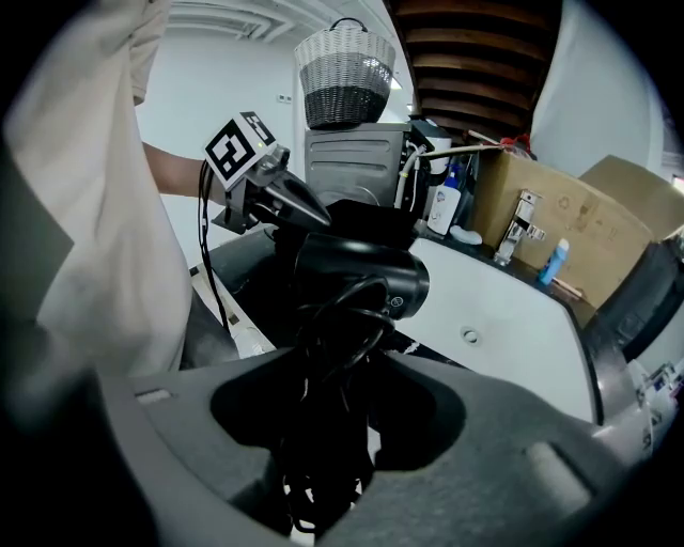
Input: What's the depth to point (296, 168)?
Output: About 201.7 cm from the camera.
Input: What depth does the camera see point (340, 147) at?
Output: I'd estimate 60.4 cm.
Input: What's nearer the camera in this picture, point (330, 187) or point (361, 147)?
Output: Point (361, 147), by the look of it.
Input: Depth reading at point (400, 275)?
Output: Around 11.6 cm.
